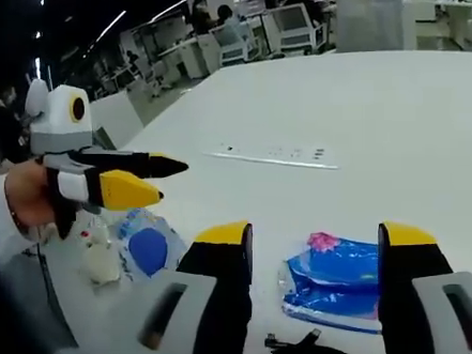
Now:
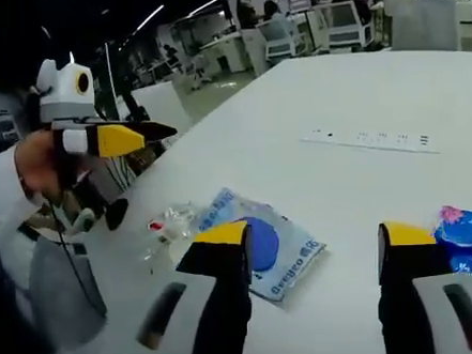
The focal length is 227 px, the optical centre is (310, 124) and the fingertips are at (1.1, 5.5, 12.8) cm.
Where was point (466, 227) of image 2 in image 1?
[337, 259]
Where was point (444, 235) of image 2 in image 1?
[305, 268]
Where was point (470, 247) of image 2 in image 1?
[328, 285]
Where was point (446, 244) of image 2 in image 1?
[302, 277]
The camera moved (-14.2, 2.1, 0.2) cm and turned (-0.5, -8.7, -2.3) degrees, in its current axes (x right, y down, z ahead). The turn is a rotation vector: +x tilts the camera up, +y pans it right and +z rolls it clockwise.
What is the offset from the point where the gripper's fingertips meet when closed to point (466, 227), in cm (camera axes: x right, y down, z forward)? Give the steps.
Same point in image 1: (337, 259)
Lens distortion: too large to triangulate
Depth ~ 21.7 cm
Right of the camera ~ 20.0 cm
Down from the camera ~ 13.3 cm
From the fingertips = (right, down, depth) - fingertips = (20.0, 13.3, 21.7) - (1.1, 5.5, 12.8) = (18.9, 7.8, 8.9) cm
Between the fingers? no
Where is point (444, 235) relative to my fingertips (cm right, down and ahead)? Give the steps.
Same point in image 1: (305, 268)
Lens distortion: too large to triangulate
Depth ~ 20.5 cm
Right of the camera ~ 15.6 cm
Down from the camera ~ 13.0 cm
From the fingertips = (right, down, depth) - fingertips = (15.6, 13.0, 20.5) - (1.1, 5.5, 12.8) = (14.5, 7.5, 7.7) cm
Between the fingers? no
